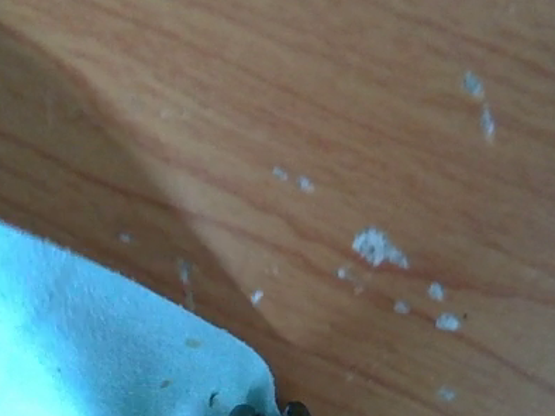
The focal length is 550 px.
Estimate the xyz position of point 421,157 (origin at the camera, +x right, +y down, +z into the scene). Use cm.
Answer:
(2.2, -0.8, 8.3)

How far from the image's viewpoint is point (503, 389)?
0.089m

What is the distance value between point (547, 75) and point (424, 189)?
0.023 m

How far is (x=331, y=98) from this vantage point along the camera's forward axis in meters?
0.083

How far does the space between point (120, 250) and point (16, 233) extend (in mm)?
18

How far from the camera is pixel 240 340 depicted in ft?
0.303

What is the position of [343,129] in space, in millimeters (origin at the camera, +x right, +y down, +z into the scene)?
(10, -12, 84)

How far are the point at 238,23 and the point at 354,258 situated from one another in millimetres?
40

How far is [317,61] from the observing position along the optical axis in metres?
0.082

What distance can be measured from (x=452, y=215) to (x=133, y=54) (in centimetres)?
5.5

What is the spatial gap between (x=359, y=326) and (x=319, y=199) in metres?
0.022

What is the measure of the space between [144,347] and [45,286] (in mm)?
20

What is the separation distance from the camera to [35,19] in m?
0.085

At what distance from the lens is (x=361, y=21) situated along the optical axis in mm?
81

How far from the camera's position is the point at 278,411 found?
9.3 centimetres

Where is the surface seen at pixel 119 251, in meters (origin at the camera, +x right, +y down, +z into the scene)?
(-0.027, 0.007, 0.091)

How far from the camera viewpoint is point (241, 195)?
0.087 meters

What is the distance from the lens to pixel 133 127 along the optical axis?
8.7 cm
